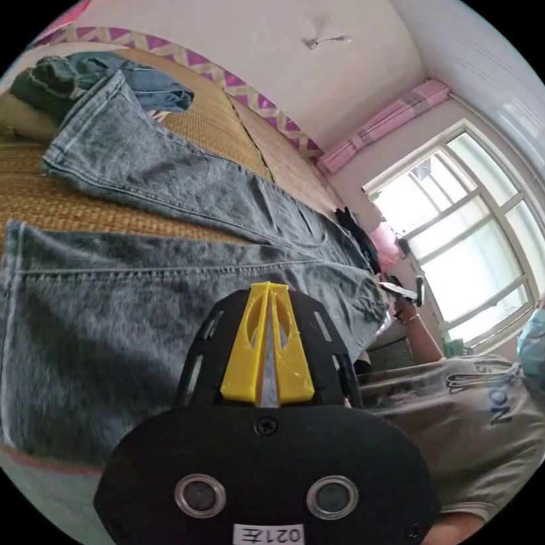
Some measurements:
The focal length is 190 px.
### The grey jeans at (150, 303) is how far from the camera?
207 millimetres

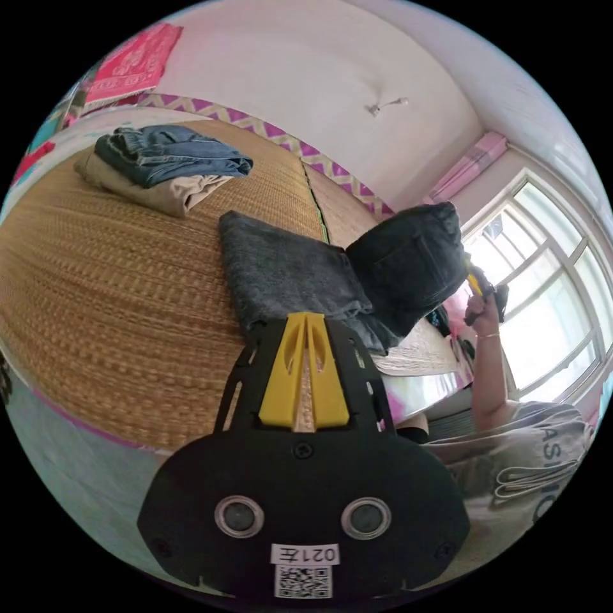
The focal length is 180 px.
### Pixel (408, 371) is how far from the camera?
618 millimetres

